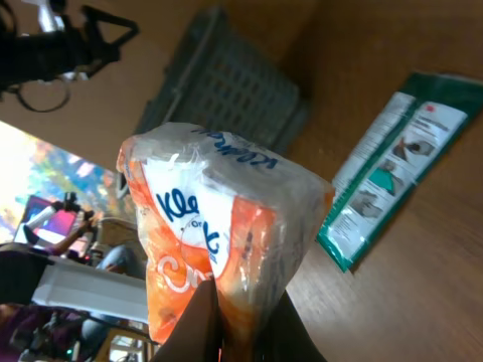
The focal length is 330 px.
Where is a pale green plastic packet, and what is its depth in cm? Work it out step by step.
Position in the image: (438, 101)
Edges: (321, 243), (458, 76)
Size in the image = √((458 − 321)² + (243 − 76)²) = 216 px
Actual size ≈ 30.8 cm
Depth = focal length × actual size / size in the image = 330 × 30.8 / 216 = 47.1 cm
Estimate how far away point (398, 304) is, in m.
0.392
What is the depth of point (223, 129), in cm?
67.8
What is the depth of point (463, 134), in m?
0.413
